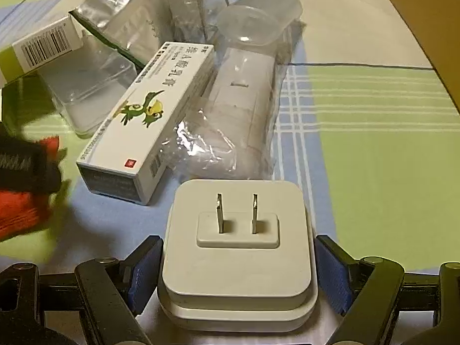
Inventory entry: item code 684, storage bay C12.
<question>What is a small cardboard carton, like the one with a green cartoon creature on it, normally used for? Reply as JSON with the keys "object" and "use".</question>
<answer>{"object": "small cardboard carton", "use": "packaging and protecting a product"}</answer>
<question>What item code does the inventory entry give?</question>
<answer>The inventory entry gives item code 684.</answer>
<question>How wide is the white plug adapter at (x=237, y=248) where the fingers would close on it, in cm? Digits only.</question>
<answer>5.1</answer>
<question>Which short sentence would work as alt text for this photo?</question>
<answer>A gripper is at a white plug adapter on a checked cloth, with a printed carton and plastic-wrapped items behind it.</answer>
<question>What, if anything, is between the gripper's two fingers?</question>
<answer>The gripper's fingers are on either side of a white plug adapter with two metal prongs.</answer>
